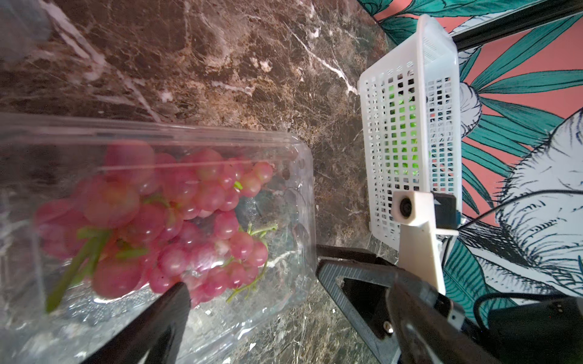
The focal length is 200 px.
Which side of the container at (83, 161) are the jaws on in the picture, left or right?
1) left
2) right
2
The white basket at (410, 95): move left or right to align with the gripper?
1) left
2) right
1
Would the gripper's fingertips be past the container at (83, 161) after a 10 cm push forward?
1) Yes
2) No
1
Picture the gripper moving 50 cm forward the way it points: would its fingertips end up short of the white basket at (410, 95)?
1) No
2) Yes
1
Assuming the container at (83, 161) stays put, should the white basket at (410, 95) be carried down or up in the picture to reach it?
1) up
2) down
2
